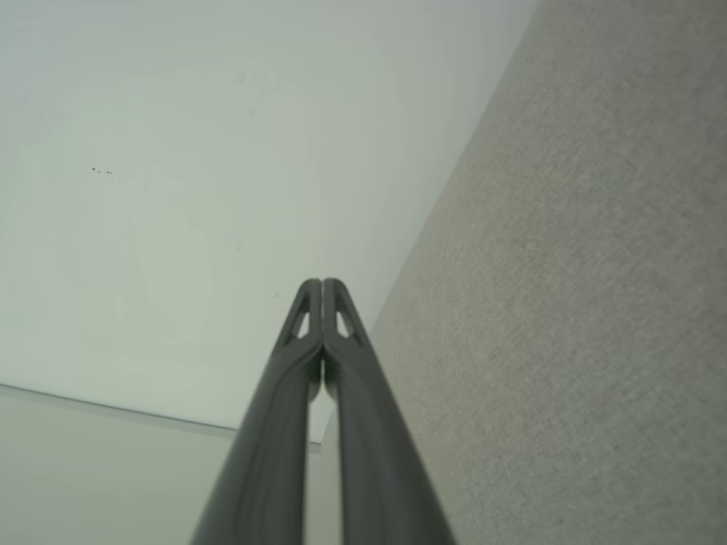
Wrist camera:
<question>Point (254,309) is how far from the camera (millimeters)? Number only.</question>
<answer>782</answer>
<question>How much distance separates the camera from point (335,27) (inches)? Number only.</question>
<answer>19</answer>
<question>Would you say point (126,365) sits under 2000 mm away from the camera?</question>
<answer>yes</answer>
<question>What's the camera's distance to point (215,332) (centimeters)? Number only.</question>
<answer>82</answer>
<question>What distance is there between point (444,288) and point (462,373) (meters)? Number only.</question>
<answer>0.09</answer>
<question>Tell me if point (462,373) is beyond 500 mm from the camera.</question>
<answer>no</answer>
